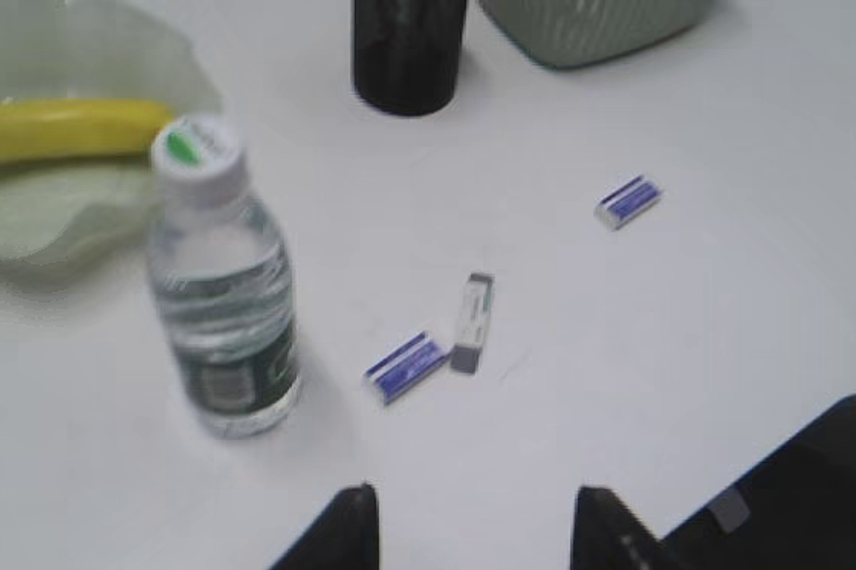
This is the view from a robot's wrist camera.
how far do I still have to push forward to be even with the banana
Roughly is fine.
358 millimetres.
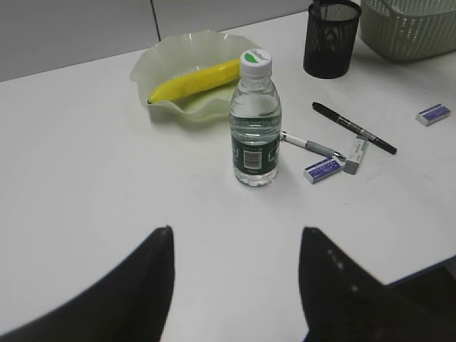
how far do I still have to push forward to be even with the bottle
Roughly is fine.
257 millimetres.
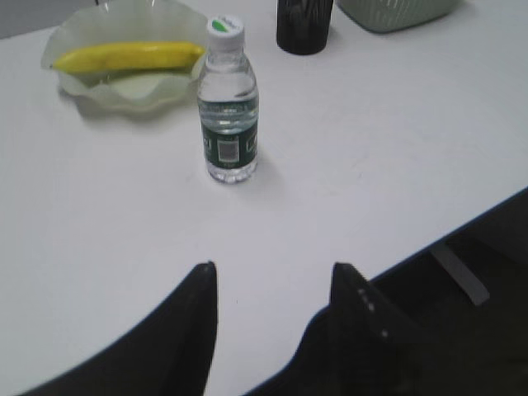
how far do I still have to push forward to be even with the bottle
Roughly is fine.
265 millimetres.
